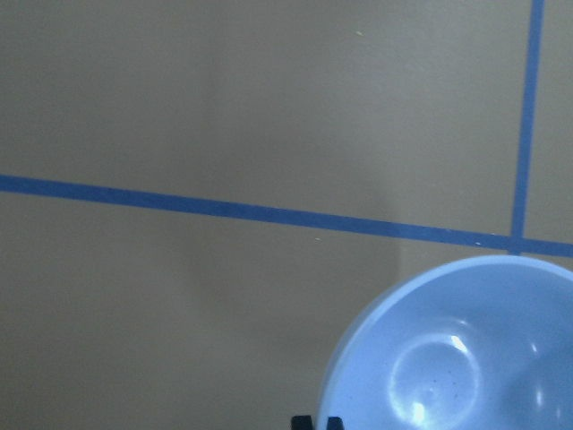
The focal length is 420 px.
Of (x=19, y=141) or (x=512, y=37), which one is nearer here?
(x=19, y=141)

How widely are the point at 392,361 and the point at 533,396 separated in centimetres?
7.0

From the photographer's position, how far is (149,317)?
0.843ft

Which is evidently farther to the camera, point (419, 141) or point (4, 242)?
point (419, 141)

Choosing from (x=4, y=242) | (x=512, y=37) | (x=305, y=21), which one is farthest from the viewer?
(x=512, y=37)

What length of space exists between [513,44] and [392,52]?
0.09 m

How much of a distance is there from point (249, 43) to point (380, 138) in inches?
4.17

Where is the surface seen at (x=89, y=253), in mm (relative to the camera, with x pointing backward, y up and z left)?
(-253, -22, 120)

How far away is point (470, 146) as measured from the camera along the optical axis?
28.7cm

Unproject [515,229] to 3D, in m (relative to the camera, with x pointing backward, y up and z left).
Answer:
(-0.292, -0.009, -0.161)

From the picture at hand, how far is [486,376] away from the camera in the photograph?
0.21 meters

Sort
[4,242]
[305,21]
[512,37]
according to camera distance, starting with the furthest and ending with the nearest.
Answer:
1. [512,37]
2. [305,21]
3. [4,242]

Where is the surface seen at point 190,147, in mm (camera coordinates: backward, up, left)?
(-261, 44, 61)

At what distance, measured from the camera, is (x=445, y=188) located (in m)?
0.28

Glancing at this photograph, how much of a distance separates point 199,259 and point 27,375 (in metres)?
0.12

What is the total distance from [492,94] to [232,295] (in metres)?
0.23

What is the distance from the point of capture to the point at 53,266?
0.25 metres

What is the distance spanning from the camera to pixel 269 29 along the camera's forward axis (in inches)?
10.60

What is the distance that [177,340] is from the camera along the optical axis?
259 millimetres

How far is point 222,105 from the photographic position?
0.868 ft

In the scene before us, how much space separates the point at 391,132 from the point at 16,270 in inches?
9.86

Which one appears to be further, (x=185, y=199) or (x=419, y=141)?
(x=419, y=141)

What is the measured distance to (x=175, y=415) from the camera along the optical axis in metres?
0.26
